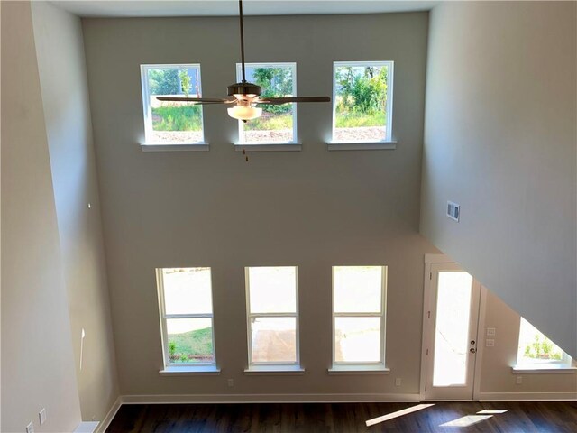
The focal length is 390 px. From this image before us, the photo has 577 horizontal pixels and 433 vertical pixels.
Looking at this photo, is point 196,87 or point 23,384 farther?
point 196,87

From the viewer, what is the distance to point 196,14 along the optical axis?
15.1ft

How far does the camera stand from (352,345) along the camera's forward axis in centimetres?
562

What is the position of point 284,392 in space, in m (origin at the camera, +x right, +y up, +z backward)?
(-0.06, -2.54, -5.60)

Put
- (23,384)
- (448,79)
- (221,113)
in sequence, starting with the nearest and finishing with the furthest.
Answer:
(23,384), (448,79), (221,113)

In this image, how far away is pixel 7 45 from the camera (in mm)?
2775

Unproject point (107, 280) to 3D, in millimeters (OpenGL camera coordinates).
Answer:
(-2455, -863, -5285)

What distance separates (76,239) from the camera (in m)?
4.46

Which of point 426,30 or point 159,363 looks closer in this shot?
point 426,30

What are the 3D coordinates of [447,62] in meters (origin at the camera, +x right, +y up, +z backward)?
(1.67, 1.61, -4.09)

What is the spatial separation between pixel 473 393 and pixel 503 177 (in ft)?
13.0

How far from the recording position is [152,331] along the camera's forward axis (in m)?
5.46

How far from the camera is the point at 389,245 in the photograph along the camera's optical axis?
5.20m

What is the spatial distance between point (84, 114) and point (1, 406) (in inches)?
128

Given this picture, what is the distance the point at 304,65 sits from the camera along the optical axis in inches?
187

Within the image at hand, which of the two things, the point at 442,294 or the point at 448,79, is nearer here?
the point at 448,79

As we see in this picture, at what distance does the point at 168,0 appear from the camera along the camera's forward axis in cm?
417

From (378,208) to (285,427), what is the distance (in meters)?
3.11

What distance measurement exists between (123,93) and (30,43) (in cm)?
180

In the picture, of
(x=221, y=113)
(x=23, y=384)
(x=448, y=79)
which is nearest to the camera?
(x=23, y=384)

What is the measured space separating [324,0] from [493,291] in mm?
3381

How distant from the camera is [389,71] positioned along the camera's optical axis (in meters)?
4.84

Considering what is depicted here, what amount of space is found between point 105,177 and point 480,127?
4.33 metres
